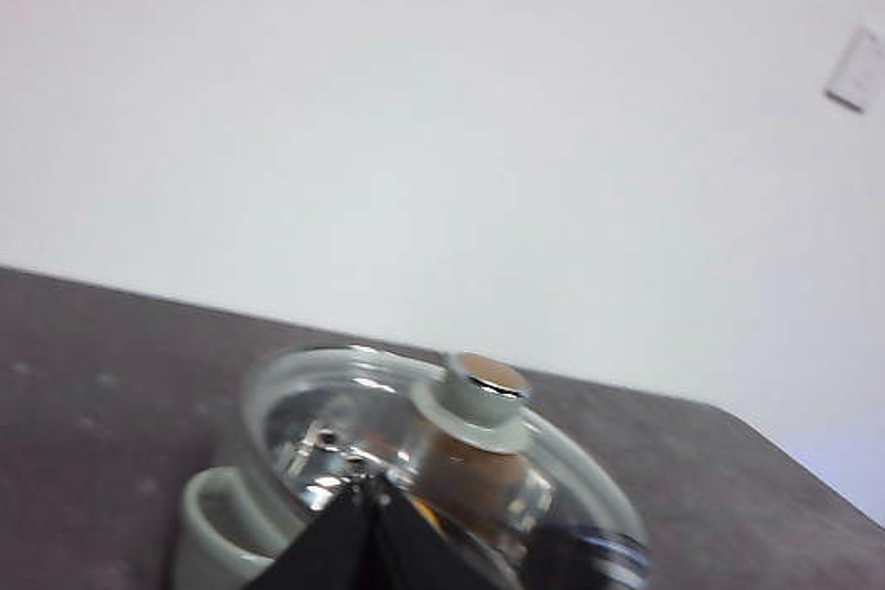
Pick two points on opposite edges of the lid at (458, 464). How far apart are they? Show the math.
Actual span ≈ 24.4 cm
Endpoints: (250, 375), (645, 545)
Span in the image = √((645 − 250)² + (545 − 375)²) = 430 px
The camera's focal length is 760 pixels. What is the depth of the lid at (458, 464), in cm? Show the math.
Depth = focal length × actual span ÷ span in the image = 760 × 24.4 ÷ 430 = 43.1 cm
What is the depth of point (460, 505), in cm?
44.2
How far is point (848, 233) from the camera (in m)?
1.11
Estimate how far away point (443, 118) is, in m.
0.84
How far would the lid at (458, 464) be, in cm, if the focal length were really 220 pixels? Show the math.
Depth = focal length × actual span ÷ span in the image = 220 × 24.4 ÷ 430 = 12.5 cm
